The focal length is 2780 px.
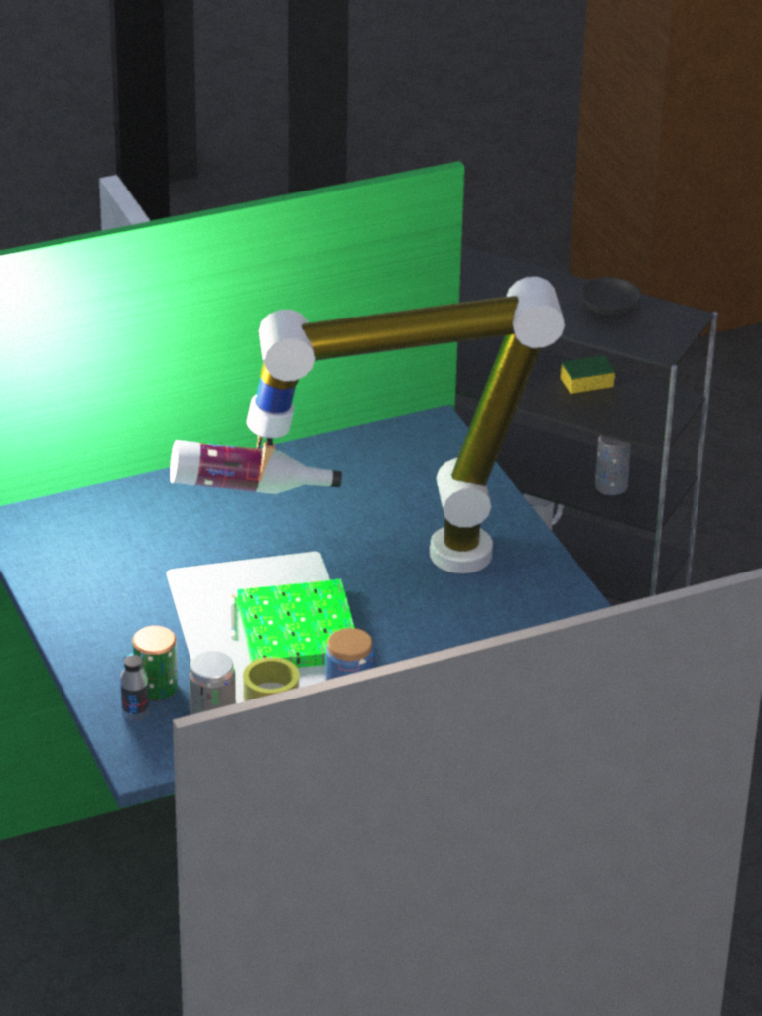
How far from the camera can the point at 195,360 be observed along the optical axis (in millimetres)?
5205

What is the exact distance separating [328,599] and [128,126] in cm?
286.0

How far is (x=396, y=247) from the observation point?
524.7 centimetres

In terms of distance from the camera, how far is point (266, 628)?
4.878 metres

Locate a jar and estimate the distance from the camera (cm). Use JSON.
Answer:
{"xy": [211, 682], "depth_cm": 460.7}

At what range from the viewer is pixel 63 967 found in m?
5.386

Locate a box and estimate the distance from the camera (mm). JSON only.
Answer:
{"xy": [293, 620], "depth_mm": 4898}

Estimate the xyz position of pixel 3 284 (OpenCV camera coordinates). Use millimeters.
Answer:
(-670, -397, 4943)

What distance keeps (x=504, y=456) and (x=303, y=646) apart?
1.073 m

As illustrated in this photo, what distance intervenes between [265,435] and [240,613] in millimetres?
330

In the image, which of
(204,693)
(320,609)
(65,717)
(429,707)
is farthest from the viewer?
(65,717)

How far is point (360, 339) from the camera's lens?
4.761 meters

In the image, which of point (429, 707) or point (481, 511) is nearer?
point (429, 707)

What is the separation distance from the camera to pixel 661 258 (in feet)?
23.218

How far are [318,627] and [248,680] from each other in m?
0.210

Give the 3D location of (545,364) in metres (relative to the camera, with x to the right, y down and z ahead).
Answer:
(0.337, -0.294, 5.704)

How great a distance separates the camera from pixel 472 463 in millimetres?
4950

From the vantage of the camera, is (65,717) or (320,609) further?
(65,717)

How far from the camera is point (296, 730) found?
4.162 meters
